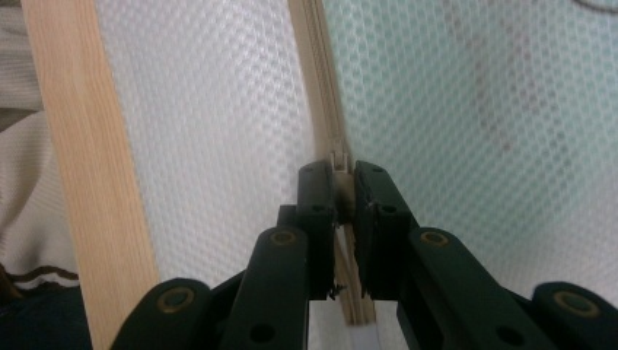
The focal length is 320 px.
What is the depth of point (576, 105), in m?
0.127
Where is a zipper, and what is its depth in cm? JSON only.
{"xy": [317, 72], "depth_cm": 11.4}
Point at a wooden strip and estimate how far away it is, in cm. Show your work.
Pixel: (88, 146)
Edge pixels: (62, 175), (132, 161)
Span in the image = √((132 − 62)² + (175 − 161)²) = 71 px
Actual span ≈ 3.7 cm
Depth = focal length × actual span ÷ span in the image = 320 × 3.7 ÷ 71 = 16.7 cm
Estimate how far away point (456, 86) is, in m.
0.131
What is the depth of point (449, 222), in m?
0.139
